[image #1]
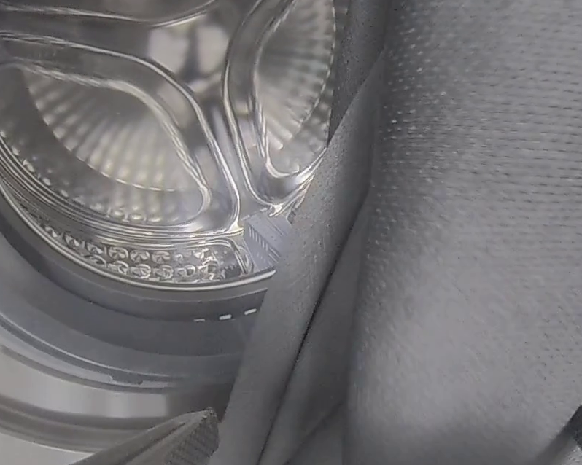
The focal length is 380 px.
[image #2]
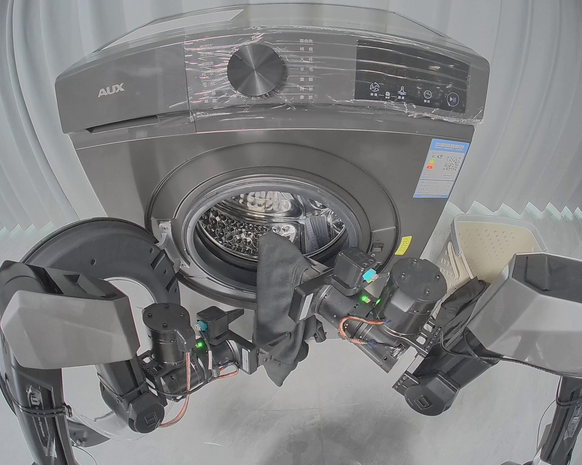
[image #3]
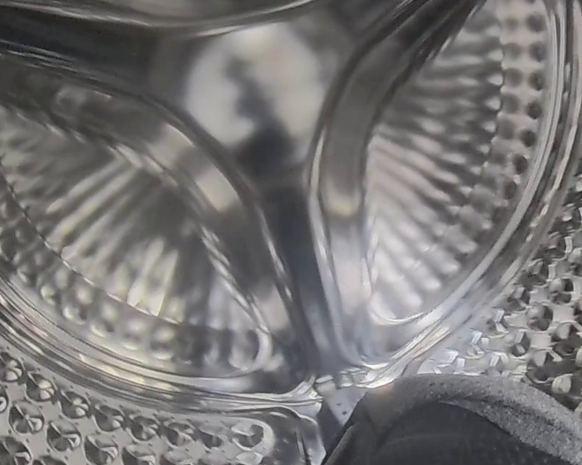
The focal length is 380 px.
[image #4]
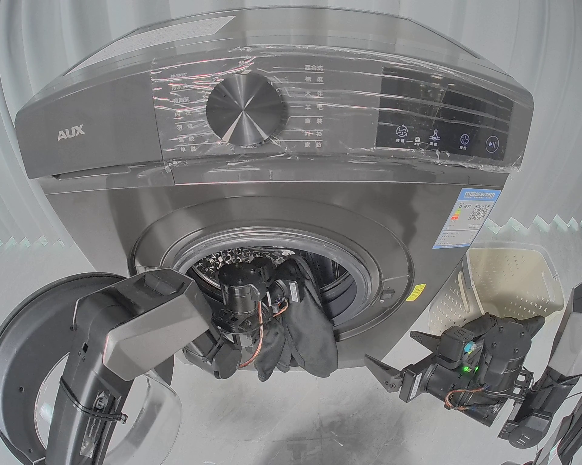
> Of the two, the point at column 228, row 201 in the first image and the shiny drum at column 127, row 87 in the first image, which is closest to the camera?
the shiny drum at column 127, row 87 in the first image
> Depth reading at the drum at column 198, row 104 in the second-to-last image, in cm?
approximately 21.0cm
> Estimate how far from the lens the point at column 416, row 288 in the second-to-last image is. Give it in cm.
approximately 30.8cm
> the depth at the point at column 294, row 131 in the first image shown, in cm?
approximately 51.8cm
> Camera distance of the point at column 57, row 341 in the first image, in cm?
approximately 19.0cm
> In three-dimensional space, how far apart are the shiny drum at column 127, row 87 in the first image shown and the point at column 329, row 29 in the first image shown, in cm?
approximately 25.5cm
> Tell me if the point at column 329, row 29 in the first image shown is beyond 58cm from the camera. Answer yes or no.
no
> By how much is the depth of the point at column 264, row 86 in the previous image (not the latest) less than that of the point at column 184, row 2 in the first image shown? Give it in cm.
15.7cm
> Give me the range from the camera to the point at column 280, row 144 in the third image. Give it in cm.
approximately 21.9cm
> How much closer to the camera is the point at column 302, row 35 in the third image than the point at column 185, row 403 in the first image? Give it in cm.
4.2cm
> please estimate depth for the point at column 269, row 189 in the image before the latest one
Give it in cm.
approximately 23.0cm
